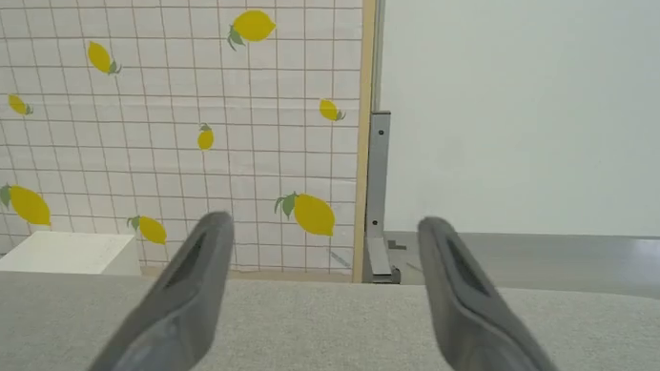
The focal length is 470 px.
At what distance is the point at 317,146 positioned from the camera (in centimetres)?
86.3

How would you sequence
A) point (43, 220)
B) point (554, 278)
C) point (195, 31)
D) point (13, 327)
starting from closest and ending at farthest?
point (13, 327) < point (195, 31) < point (43, 220) < point (554, 278)

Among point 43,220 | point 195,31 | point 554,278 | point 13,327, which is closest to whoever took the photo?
point 13,327

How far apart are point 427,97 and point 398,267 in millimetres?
377

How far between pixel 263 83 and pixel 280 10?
12.8cm

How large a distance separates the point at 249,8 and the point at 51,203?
0.57 meters

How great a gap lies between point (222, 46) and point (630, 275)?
3.430 feet

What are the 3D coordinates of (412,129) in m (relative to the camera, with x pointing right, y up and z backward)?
(0.178, 0.122, -1.026)

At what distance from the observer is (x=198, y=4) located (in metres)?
0.78

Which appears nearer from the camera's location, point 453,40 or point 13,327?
point 13,327

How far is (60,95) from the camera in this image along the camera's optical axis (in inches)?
33.23

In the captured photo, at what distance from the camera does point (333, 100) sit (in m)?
0.83

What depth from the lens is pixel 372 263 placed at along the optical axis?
0.99 metres

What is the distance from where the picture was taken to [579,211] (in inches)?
42.83

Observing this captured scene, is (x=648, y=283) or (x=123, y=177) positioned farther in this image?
(x=648, y=283)

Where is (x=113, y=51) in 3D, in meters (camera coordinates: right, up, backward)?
(-0.388, 0.239, -0.812)

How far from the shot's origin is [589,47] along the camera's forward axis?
951 millimetres

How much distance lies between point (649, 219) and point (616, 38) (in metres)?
0.43

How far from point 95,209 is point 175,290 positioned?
962mm

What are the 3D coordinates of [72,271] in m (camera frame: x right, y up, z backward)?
(-0.467, -0.156, -0.818)

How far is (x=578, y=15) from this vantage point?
93.0cm

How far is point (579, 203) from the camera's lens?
1081mm

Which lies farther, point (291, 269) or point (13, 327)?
point (291, 269)
